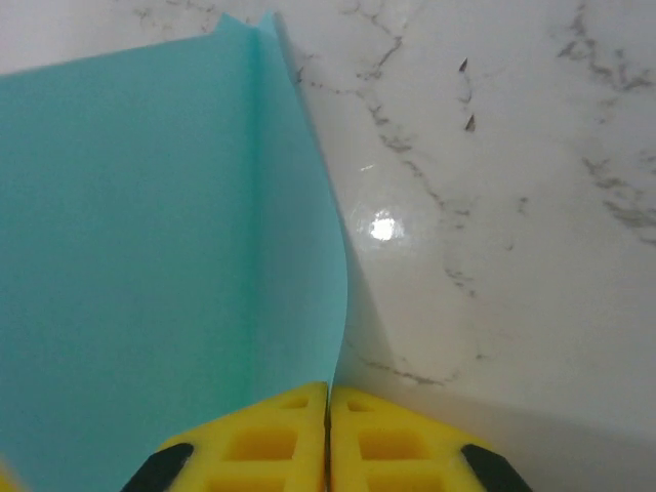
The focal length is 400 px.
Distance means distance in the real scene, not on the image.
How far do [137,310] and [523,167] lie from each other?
7.8 cm

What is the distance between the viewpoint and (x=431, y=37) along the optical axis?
74mm

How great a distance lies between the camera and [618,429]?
61mm

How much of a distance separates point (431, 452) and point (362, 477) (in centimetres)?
1.4

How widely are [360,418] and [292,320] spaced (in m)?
0.032

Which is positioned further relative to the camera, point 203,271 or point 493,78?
point 203,271

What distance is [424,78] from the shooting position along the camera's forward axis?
75mm

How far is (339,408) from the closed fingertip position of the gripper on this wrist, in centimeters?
1.7

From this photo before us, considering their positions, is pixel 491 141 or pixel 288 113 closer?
pixel 491 141

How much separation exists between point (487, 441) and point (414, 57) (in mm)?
72

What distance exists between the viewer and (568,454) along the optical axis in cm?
6.5

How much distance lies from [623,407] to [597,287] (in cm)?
1.8

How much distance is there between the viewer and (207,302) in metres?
0.097

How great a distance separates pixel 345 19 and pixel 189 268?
0.064 m

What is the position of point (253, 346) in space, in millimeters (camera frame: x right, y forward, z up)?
(-20, 107, -26)

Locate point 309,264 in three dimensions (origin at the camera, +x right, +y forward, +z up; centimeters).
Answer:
(-0.4, 9.4, -0.4)

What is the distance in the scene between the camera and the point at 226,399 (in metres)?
0.104

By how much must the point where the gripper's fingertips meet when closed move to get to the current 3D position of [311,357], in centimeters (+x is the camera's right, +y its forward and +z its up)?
(-0.5, 0.3, 1.0)

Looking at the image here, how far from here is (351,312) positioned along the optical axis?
0.090 metres

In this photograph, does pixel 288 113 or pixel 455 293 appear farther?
pixel 288 113

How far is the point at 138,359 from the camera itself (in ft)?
0.278

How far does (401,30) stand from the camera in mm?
77

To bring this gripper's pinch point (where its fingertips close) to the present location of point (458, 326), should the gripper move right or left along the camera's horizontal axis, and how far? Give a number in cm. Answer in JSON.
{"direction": "right", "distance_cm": 2.4}

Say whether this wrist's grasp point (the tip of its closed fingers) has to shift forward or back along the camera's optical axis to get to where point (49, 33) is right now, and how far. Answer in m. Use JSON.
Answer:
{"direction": "forward", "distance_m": 0.087}

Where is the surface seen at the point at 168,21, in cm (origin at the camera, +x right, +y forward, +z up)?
(-4.9, 12.3, 7.1)
